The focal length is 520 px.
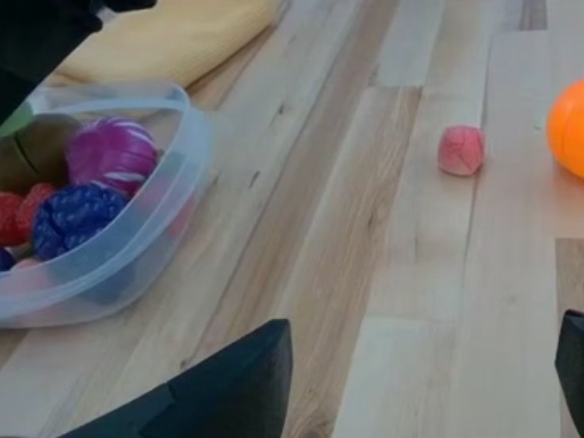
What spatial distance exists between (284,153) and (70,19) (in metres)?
0.149

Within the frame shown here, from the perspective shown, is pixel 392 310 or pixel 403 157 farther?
pixel 403 157

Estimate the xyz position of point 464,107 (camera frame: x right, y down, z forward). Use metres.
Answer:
(0.120, -0.078, 0.349)

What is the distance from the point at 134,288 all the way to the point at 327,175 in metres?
0.132

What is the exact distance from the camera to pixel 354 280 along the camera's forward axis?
0.264 m

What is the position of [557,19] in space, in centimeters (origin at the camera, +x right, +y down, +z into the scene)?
(22.1, -16.7, 40.7)

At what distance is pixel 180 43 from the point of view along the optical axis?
0.467 meters

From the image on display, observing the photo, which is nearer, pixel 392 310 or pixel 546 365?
pixel 546 365

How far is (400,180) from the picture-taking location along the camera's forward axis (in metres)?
0.312

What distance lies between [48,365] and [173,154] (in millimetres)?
125

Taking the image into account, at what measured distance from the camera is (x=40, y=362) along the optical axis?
0.912 ft

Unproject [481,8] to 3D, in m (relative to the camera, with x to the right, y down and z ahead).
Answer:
(0.171, -0.189, 0.451)

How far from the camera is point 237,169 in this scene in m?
0.361

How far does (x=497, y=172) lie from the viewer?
0.967 feet

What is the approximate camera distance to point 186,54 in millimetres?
456

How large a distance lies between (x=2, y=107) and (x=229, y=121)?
0.576 feet

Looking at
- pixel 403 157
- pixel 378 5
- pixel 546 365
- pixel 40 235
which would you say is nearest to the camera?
pixel 546 365

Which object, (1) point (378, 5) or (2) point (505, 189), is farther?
(1) point (378, 5)

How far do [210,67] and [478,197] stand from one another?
28.0cm

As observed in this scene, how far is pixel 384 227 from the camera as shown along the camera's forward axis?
11.25 inches

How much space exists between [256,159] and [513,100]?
18.2 centimetres

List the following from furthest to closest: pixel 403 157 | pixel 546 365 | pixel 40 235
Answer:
pixel 403 157 → pixel 40 235 → pixel 546 365

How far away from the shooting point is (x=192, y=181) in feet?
0.968
